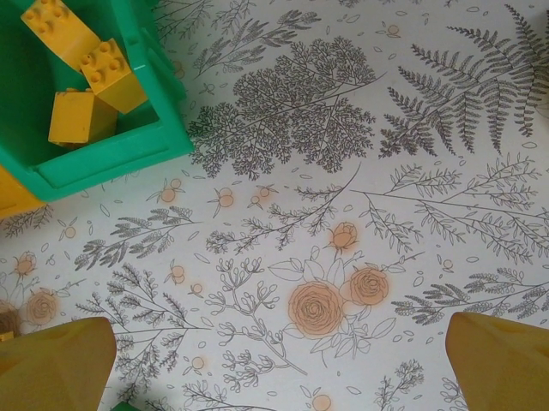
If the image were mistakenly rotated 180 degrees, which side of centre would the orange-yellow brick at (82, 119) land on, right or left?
right
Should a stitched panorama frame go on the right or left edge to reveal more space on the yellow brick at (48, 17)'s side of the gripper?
left
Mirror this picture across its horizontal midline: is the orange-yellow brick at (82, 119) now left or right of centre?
left
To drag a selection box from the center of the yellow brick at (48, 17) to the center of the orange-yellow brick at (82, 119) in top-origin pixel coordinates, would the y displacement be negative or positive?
positive
